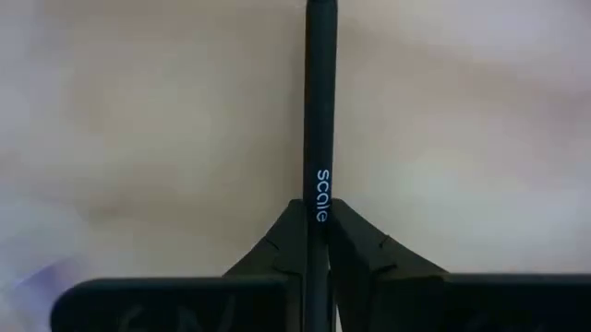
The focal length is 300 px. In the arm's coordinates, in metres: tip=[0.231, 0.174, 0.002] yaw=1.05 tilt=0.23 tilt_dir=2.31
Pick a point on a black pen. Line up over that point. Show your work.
Black pen: at (320, 111)
Spot straight below the gripper: (317, 207)
Gap right in the image ≈ -0.002 m
Gap up in the image ≈ 0.038 m
Image right, in the arm's axes = (cos(yaw), sin(yaw)) = (cos(1.05), sin(1.05)) = (0.498, 0.867)
Image up, in the arm's axes = (-sin(yaw), cos(yaw)) = (-0.867, 0.498)
Move = gap right × image right + gap up × image up = -0.002 × (0.498, 0.867) + 0.038 × (-0.867, 0.498) = (-0.034, 0.017) m
Target = tip + move = (0.231, 0.174) + (-0.034, 0.017) = (0.197, 0.191) m
Distance to move = √((-0.034)² + 0.017²) = 0.038 m
Lined up before the move (within 0.02 m)? 0.038 ≥ 0.02, so no
